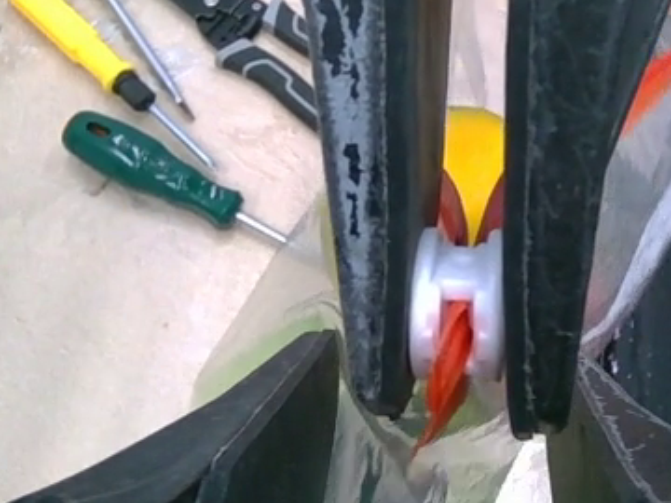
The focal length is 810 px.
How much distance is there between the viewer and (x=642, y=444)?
0.292 ft

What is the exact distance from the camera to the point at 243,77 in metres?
0.443

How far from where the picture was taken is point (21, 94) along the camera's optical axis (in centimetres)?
42.4

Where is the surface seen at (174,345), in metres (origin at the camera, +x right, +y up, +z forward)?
(-0.070, -0.042, 0.384)

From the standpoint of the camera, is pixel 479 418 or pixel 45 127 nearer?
pixel 479 418

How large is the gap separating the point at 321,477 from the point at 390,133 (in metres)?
0.082

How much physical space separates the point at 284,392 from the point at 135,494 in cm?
3.5

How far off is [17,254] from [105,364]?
6.6 centimetres

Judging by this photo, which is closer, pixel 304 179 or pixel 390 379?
pixel 390 379

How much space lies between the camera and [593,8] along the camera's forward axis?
0.061m

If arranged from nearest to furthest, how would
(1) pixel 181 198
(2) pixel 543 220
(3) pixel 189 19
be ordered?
1. (2) pixel 543 220
2. (1) pixel 181 198
3. (3) pixel 189 19

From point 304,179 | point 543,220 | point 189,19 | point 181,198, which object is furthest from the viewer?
point 189,19

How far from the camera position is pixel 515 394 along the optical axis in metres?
0.075

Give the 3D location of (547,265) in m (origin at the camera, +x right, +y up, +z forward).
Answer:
(0.019, -0.001, 0.069)

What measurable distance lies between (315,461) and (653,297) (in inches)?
13.12

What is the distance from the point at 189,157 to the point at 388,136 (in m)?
0.360

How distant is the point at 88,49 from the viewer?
0.421 metres

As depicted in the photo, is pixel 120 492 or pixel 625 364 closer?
pixel 120 492

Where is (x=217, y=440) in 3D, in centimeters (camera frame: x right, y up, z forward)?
(-1.3, -2.2, 9.8)

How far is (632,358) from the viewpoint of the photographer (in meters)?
0.400

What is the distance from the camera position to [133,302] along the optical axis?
0.390 m

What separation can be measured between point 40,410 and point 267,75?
19.4cm

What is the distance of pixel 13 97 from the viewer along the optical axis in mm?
423
